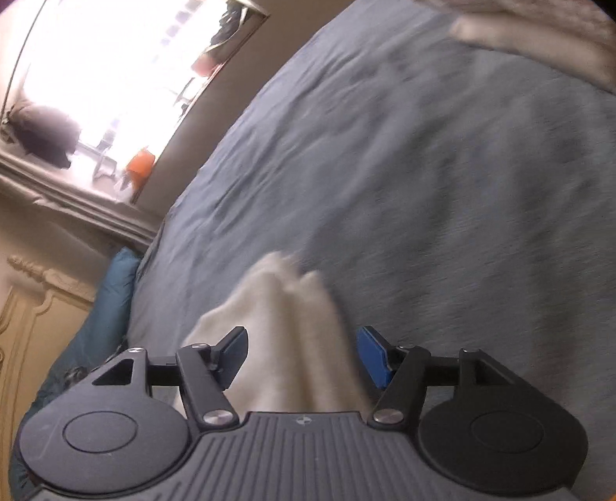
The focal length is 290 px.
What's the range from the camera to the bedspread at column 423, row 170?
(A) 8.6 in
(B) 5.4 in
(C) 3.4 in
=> (A)
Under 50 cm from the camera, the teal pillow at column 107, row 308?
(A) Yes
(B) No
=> (B)
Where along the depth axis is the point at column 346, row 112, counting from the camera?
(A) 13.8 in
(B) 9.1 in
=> (A)
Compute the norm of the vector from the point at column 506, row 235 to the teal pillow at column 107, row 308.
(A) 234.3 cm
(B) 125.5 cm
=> (B)
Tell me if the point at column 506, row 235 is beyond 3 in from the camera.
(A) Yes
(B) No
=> (A)
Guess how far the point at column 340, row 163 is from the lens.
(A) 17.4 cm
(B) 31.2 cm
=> (B)
